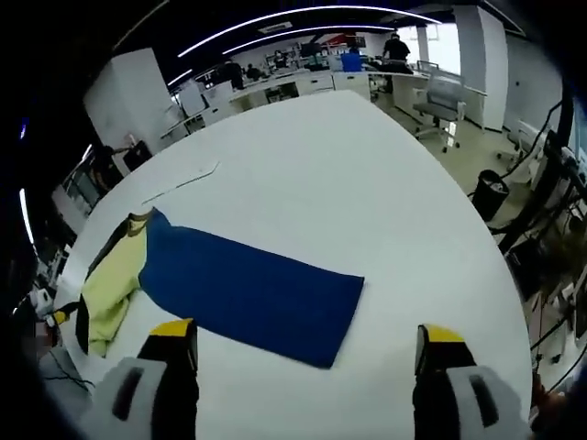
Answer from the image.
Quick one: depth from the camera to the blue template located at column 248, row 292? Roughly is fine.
Roughly 185mm.

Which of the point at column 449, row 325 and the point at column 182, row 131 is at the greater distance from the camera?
The point at column 182, row 131.

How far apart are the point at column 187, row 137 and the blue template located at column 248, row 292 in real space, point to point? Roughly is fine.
Roughly 1060mm.

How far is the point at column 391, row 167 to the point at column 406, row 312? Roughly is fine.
Roughly 215mm.

